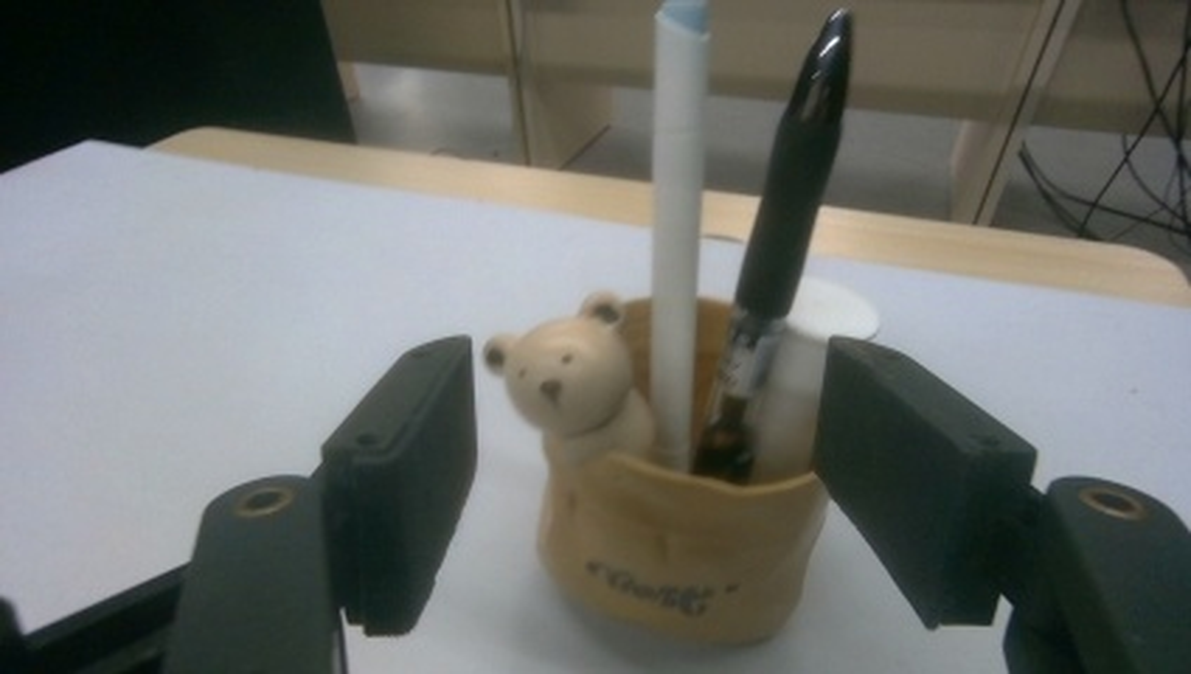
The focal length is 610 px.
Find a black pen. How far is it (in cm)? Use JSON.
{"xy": [787, 223], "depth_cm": 11.6}
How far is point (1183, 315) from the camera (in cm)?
28.0
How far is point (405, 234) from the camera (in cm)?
37.6
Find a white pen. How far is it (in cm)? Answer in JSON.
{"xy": [678, 240], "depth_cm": 15.7}
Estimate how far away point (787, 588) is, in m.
0.159
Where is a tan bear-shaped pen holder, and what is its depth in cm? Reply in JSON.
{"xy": [672, 529], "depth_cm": 14.0}
